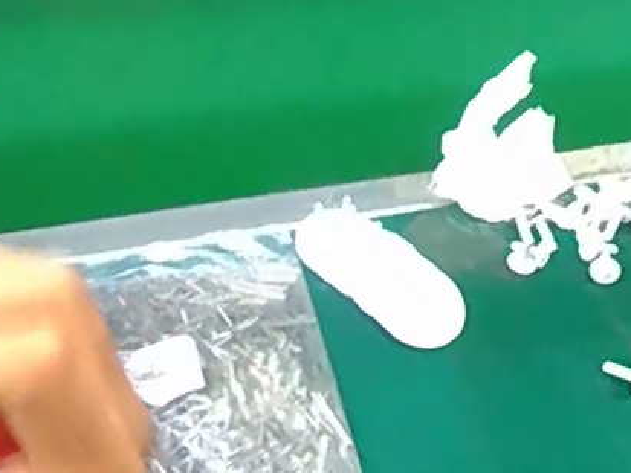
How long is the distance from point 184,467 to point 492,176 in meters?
0.331

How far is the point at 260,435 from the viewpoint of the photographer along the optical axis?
495mm

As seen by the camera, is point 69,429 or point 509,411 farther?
point 509,411

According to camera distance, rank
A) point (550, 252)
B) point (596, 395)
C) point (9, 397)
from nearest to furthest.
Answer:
point (9, 397) → point (596, 395) → point (550, 252)

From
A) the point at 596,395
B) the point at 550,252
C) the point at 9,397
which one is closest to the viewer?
the point at 9,397

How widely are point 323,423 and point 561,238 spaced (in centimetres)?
24.9

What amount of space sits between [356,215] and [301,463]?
0.208 meters

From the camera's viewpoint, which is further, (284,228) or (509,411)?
(284,228)

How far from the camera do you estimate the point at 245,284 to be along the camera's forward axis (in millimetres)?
594

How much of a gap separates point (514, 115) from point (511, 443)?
0.255 metres

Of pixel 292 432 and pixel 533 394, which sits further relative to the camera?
pixel 533 394

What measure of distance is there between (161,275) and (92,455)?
1.248ft

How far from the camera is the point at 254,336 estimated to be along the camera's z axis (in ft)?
1.812

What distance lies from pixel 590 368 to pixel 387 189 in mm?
204

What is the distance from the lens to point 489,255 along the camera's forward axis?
64.5 cm

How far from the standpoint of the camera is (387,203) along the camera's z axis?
0.666 meters

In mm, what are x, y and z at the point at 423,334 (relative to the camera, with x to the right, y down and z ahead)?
(73, 66, 586)

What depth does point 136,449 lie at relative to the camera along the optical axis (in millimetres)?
224

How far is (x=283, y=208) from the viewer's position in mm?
661

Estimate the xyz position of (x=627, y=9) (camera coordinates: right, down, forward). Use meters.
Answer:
(0.314, -0.229, 0.882)

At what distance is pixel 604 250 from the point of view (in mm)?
645

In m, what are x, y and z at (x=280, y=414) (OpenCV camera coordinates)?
(-0.021, 0.104, 0.512)

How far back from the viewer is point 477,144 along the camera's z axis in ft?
2.211
